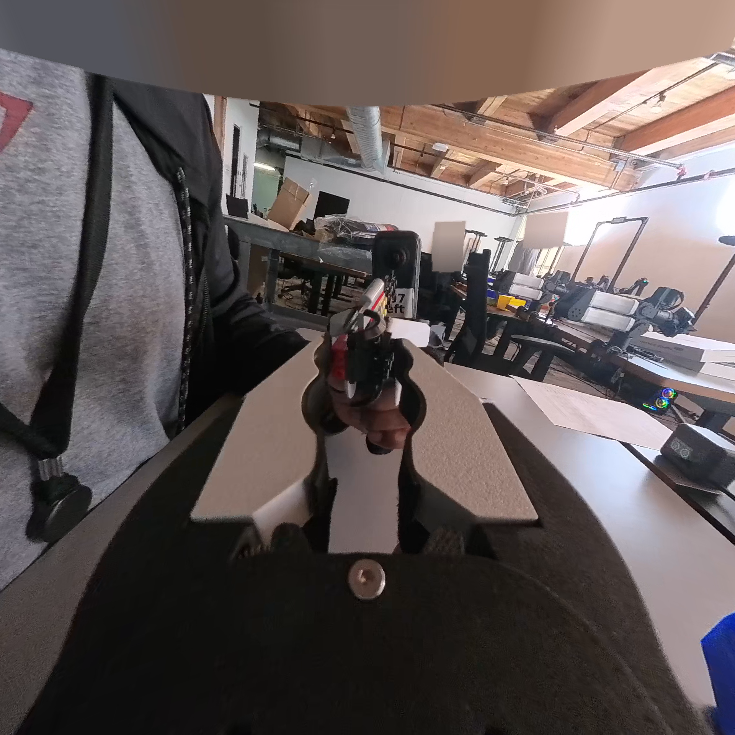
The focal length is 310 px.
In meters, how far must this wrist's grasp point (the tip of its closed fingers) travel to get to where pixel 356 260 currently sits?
1.709

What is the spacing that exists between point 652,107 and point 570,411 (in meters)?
5.814

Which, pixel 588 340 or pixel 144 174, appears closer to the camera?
pixel 144 174

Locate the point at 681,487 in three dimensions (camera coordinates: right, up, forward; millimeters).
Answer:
(421, -160, 413)

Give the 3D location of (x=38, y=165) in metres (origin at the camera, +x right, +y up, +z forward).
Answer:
(-0.145, 0.089, 0.136)

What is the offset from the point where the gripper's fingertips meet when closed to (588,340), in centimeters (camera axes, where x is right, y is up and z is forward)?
(97.5, 10.4, 120.4)

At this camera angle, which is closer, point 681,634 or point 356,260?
point 681,634

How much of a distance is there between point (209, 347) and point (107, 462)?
15.9cm

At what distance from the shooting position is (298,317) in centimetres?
258.4

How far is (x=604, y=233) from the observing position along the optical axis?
429.2 centimetres

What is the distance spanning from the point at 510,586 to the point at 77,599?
0.752ft

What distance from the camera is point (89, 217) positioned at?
159mm

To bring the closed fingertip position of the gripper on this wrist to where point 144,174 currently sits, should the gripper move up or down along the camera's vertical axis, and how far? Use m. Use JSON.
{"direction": "up", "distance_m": 0.108}

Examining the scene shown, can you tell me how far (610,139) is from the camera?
481.6cm

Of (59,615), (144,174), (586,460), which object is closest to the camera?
(59,615)

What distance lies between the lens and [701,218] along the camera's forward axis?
3837mm

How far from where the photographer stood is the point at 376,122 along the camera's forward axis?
14.514 feet

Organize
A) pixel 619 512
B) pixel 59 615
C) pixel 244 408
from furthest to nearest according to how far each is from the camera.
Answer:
pixel 619 512 > pixel 59 615 > pixel 244 408

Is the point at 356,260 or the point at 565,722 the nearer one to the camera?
the point at 565,722

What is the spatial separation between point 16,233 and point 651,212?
255.37 inches

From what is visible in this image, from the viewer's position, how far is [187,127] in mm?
229

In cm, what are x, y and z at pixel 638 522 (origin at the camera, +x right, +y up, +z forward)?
(28.8, -16.5, 32.8)

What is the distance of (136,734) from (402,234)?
0.989ft

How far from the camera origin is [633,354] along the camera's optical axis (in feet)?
4.066

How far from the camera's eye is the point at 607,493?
0.363 metres

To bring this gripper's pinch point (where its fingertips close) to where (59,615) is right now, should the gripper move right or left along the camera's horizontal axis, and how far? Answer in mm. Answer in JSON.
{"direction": "left", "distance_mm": 155}

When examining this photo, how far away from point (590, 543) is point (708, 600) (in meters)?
0.348
